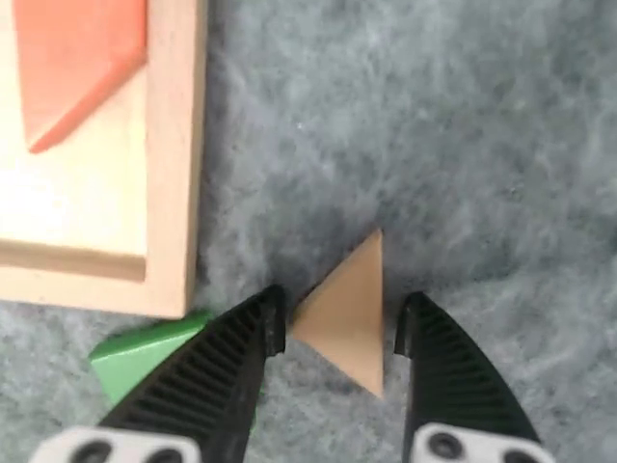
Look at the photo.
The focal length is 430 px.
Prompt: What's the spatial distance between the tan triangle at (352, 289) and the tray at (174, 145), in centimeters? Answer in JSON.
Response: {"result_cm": 5.4}

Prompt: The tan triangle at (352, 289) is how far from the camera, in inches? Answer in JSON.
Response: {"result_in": 4.3}

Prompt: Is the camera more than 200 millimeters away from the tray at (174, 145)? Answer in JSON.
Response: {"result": false}

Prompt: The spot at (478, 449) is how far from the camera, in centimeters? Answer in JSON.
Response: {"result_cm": 7.2}

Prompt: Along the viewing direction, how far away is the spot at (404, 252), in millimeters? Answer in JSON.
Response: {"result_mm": 114}

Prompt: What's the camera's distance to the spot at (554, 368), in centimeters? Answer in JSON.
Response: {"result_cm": 12.8}

